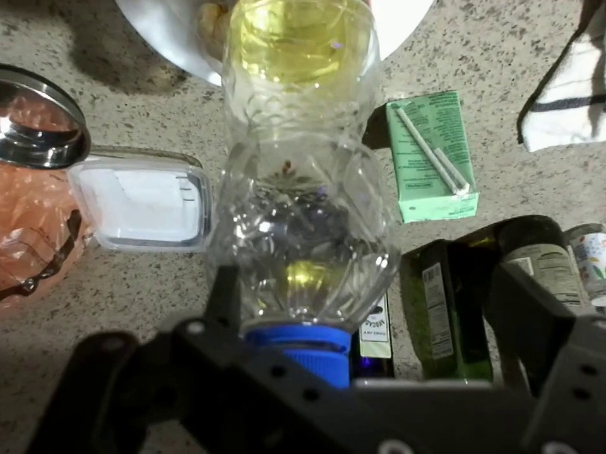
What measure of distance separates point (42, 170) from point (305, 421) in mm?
497

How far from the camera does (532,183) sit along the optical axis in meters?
0.559

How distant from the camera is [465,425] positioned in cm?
8.7

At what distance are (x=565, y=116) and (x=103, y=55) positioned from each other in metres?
0.407

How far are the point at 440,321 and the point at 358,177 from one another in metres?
0.503

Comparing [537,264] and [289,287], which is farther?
[537,264]

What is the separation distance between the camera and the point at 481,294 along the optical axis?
0.672 meters

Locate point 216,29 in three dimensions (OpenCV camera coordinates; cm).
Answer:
(-6.0, -13.6, 31.7)

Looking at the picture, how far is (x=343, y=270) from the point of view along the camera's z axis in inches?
6.96

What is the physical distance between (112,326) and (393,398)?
0.591 meters

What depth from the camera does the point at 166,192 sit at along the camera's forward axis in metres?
0.537

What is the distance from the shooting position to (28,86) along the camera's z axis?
15.08 inches

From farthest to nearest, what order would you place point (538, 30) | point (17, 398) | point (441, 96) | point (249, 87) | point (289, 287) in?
1. point (17, 398)
2. point (441, 96)
3. point (538, 30)
4. point (249, 87)
5. point (289, 287)

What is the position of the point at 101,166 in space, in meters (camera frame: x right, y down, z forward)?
(-0.210, -0.063, 0.472)

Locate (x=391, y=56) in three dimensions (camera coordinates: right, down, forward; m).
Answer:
(0.072, -0.139, 0.383)

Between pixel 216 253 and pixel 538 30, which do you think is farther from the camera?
pixel 538 30

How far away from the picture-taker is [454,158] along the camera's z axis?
38.9 centimetres

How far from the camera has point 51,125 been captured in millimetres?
433

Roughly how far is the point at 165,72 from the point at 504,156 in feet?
1.169

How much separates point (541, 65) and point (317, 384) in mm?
399

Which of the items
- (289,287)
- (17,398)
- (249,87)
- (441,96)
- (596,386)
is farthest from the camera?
(17,398)

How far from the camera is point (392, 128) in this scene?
41.8 centimetres

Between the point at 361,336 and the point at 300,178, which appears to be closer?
the point at 300,178
